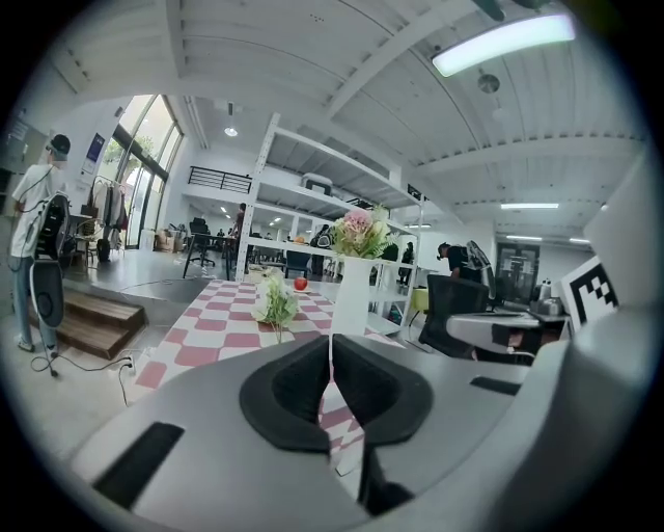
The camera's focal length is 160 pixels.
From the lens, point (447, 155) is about 197.9 centimeters away.
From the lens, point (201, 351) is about 24.2 centimeters away.
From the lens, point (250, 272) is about 97.7 centimeters away.
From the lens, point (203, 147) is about 440.4 centimeters away.
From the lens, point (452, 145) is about 172.5 centimeters away.
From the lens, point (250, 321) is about 42.8 centimeters away.
